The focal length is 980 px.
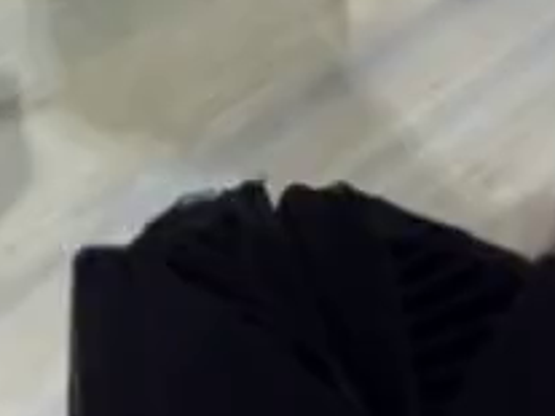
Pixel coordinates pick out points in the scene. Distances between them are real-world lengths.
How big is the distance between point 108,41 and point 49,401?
0.13 metres

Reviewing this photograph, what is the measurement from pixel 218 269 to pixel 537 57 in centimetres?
38.6

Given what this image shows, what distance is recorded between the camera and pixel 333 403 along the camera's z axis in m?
0.14

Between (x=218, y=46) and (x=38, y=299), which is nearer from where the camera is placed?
(x=38, y=299)

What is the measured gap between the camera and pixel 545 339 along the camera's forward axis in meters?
0.16

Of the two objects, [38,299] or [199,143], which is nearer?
[38,299]

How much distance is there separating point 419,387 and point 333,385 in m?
0.01

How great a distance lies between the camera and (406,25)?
45.0 cm

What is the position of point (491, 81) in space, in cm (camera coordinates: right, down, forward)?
(9.9, -6.1, 50.0)

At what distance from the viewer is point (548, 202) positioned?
551mm

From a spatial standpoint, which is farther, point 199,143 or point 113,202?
point 199,143

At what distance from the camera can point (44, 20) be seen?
1.053 feet

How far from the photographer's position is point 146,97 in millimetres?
358

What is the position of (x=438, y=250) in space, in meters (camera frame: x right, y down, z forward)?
(0.027, 0.007, 0.181)

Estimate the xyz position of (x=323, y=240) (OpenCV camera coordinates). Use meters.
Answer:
(0.007, 0.006, 0.181)

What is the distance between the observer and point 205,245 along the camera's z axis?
0.17 metres

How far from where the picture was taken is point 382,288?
0.17m

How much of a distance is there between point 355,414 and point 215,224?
4.9 cm

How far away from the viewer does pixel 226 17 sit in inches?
14.84

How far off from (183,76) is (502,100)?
0.20 m

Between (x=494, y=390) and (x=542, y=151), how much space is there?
40.7 cm
